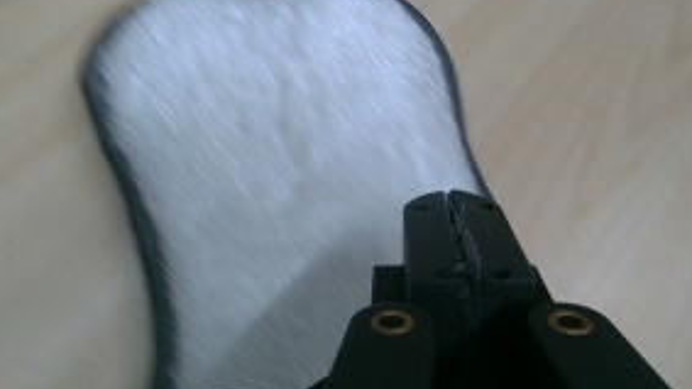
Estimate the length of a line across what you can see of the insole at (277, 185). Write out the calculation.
Actual size: about 9.2 cm
Opposite edges: (131, 215), (465, 148)
Apparent size = sqrt((465 - 131)^2 + (215 - 148)^2) = 341 px
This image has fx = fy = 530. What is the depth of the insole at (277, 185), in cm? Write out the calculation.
Distance = focal length * actual size / apparent size = 530 * 9.2 / 341 = 14.3 cm
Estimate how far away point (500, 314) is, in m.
0.078
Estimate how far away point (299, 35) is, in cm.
15.7
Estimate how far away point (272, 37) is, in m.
0.155
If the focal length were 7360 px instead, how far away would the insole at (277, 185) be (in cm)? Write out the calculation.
Distance = focal length * actual size / apparent size = 7360 * 9.2 / 341 = 198.6 cm
